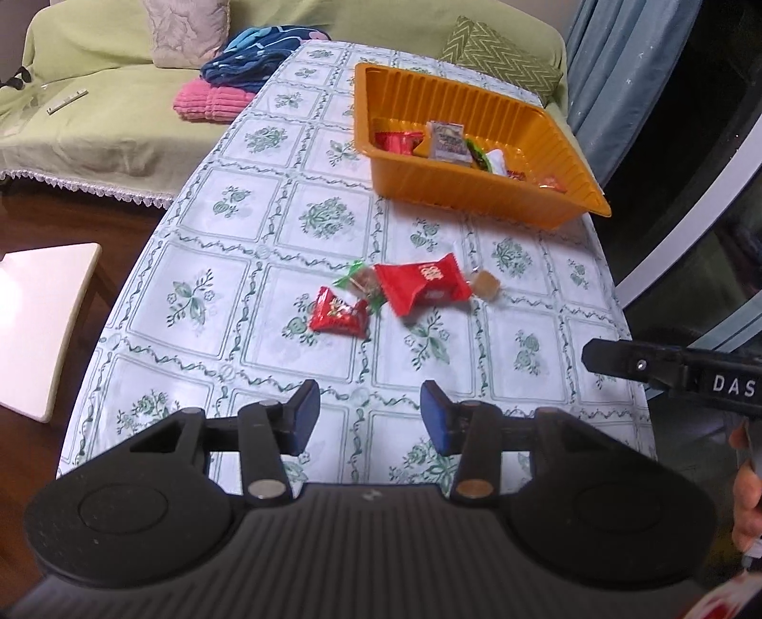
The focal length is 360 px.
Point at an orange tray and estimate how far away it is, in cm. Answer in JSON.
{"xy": [393, 99], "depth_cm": 39.4}
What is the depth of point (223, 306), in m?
0.240
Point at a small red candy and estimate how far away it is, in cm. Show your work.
Position in the image: (334, 316)
Edge pixels: (314, 308), (367, 316)
Apparent size = √((367 − 314)² + (316 − 308)²) = 54 px
Actual size ≈ 3.7 cm
Depth = focal length × actual size ÷ apparent size = 360 × 3.7 ÷ 54 = 24.7 cm
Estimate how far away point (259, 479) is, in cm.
6.3
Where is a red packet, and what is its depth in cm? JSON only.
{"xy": [424, 282], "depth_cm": 24.8}
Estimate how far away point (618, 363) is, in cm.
15.0
